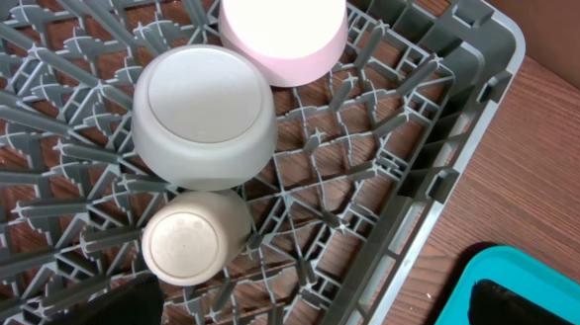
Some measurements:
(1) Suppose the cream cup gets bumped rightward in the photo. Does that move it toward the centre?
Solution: yes
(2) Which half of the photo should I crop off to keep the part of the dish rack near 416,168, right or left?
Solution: left
